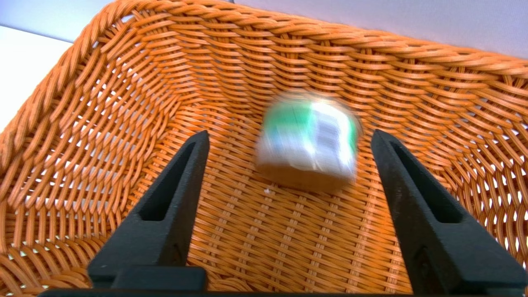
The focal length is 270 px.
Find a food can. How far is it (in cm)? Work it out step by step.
Location: (307, 144)
Edges: (261, 130), (357, 153)
Size in pixels = sqrt((357 - 261)^2 + (153 - 130)^2) = 99 px
Physical size: about 6.1 cm
Distance = focal length * physical size / size in pixels = 270 * 6.1 / 99 = 16.6 cm
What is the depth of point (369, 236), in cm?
18.3
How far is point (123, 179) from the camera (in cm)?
19.9
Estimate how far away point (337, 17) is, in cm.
15.5
